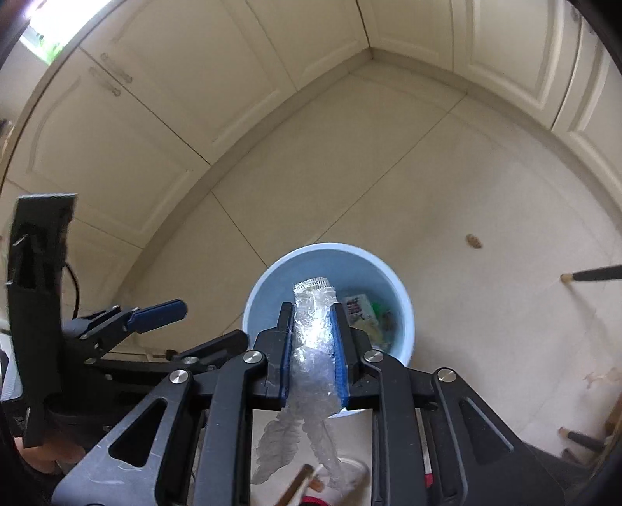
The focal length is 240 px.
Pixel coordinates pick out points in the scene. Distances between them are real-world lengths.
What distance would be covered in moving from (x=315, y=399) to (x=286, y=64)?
885 millimetres

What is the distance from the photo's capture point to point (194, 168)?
0.730 metres

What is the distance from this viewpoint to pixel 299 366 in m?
0.097

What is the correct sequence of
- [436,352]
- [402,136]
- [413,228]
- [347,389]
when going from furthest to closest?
[402,136] > [413,228] > [436,352] > [347,389]

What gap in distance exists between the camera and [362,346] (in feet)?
0.289

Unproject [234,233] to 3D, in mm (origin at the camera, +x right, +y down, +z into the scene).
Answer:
(-221, -54, 707)

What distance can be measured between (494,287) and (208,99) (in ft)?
2.954

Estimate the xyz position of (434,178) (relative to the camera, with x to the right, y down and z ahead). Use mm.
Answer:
(325, -186, 537)

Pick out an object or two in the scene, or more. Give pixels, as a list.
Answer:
- blue bin (404,308)
- crumpled clear plastic wrapper (313,350)

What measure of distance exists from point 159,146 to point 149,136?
0.050 metres

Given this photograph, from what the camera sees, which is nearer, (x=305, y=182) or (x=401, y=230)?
(x=401, y=230)

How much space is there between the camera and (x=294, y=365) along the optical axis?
9.7 centimetres

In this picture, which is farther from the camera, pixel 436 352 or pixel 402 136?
pixel 402 136

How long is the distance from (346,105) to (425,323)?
2.381 ft

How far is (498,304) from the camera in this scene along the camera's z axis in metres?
0.387

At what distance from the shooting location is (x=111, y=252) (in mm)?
692

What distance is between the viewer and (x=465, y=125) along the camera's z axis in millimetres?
547

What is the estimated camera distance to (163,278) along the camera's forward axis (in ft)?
2.519
